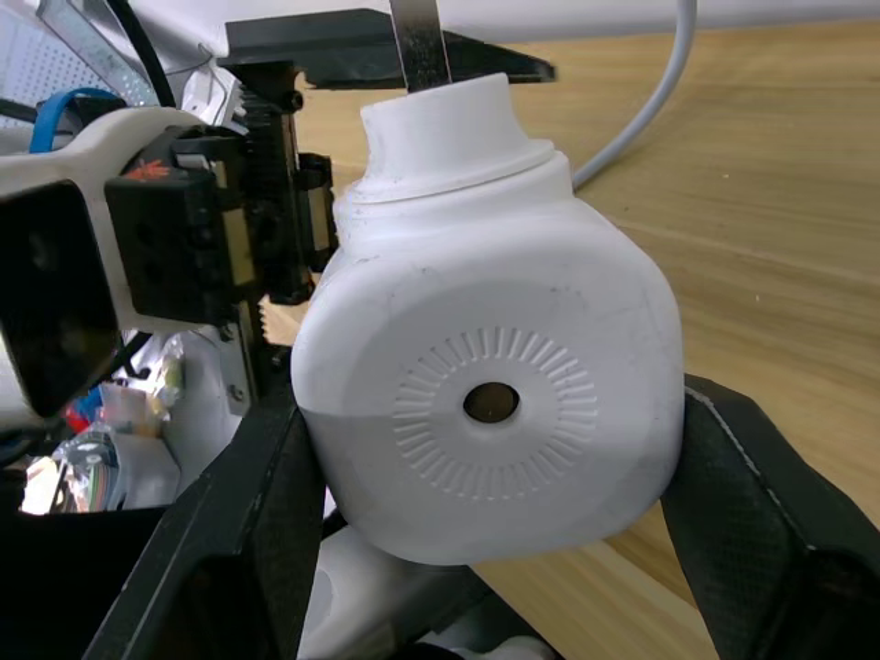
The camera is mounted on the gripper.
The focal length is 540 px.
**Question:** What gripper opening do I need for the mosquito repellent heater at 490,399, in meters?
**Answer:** 0.053 m

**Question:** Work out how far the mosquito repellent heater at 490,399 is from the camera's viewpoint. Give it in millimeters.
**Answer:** 80 mm

